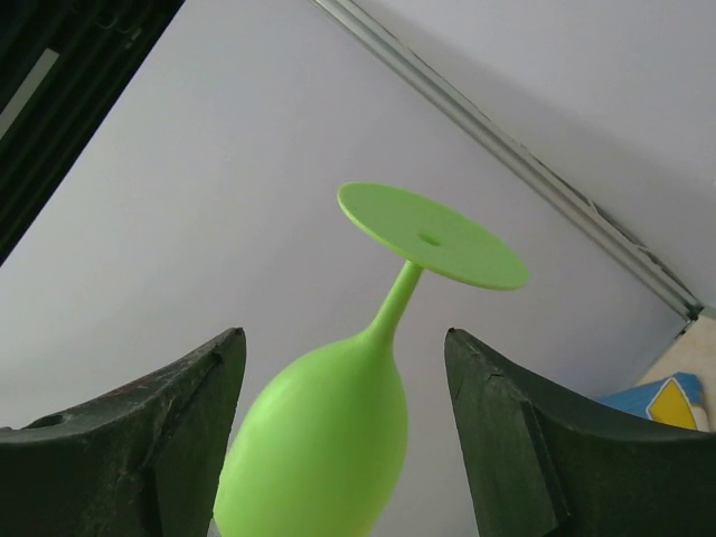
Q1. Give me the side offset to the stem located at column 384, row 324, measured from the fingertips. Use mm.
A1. 14 millimetres right

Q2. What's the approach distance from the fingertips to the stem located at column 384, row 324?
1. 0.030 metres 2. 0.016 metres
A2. 2

